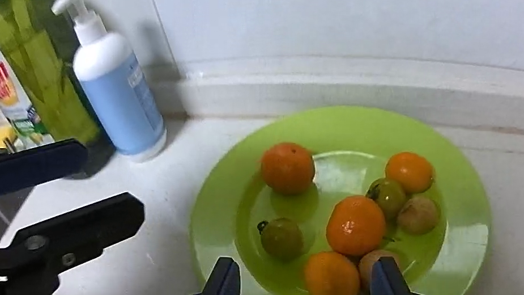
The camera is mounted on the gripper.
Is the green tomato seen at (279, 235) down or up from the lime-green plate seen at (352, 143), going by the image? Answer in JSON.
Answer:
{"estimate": "down"}
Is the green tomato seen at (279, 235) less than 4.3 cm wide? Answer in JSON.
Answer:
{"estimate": true}
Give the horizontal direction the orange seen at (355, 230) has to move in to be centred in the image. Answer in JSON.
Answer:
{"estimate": "left"}
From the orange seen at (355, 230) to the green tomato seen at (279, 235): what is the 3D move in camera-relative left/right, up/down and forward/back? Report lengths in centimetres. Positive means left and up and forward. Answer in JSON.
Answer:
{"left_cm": 4.8, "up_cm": -0.6, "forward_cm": 1.6}
